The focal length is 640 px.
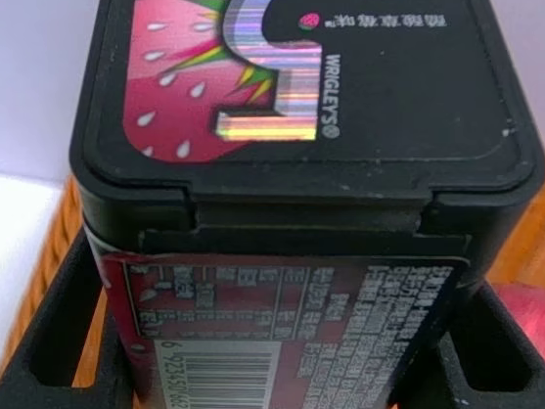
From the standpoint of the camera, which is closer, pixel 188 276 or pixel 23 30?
pixel 188 276

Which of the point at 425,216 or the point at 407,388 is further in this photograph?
the point at 407,388

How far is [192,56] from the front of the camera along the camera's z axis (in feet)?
0.234

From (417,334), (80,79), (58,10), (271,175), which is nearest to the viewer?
(271,175)

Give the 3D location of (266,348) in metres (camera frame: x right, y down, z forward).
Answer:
(-0.001, 0.020, 0.087)

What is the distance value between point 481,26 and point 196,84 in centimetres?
3.4

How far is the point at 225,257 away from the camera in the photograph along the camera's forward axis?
0.070 m

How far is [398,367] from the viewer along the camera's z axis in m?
0.093

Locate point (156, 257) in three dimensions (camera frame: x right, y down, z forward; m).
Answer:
(-0.013, 0.006, 0.069)

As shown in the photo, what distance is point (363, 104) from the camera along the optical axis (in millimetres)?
69

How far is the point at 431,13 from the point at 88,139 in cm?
4.3

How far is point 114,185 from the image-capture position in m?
0.062

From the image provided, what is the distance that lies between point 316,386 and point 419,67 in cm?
5.0

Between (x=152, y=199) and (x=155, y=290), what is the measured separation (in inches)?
0.66

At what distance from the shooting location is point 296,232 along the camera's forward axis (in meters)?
0.066

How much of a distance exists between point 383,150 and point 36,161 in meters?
0.322

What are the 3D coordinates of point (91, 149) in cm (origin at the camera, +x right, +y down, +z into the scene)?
(-1.8, -0.6, 6.3)

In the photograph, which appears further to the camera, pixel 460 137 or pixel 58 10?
pixel 58 10

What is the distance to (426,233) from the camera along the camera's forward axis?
68mm

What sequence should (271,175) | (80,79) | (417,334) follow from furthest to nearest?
(80,79) > (417,334) > (271,175)

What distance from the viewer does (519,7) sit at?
0.830 feet

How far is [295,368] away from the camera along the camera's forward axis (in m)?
0.092

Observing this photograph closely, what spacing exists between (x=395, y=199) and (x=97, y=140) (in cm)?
3.0
